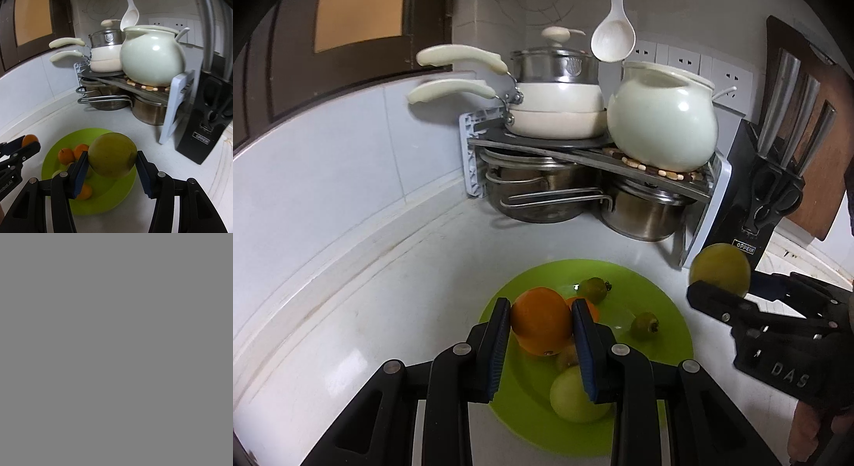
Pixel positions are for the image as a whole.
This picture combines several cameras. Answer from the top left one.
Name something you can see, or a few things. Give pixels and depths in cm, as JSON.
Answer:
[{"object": "big yellow-green fruit", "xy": [112, 155], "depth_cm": 8.9}]

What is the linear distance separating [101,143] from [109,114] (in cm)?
28.7

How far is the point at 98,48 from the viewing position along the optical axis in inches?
11.58

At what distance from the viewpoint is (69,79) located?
0.436 meters

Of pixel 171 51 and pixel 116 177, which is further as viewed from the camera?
pixel 171 51

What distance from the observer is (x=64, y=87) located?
0.437 m

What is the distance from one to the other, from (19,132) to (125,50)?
0.496 m

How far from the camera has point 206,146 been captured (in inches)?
6.70

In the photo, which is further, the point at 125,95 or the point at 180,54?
the point at 125,95

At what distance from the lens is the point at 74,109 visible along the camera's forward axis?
0.430 metres

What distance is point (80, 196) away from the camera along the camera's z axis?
14.7 centimetres

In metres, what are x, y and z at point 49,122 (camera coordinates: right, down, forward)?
(-0.264, 0.020, 0.376)

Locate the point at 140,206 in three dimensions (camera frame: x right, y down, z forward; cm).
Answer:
(4.5, 16.3, 15.0)

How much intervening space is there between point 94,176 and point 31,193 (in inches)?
7.05

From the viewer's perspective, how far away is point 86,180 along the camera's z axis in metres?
0.197

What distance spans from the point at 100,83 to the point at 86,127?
5.60 inches

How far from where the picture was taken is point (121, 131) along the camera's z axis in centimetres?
31.2

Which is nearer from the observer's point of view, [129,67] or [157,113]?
[129,67]
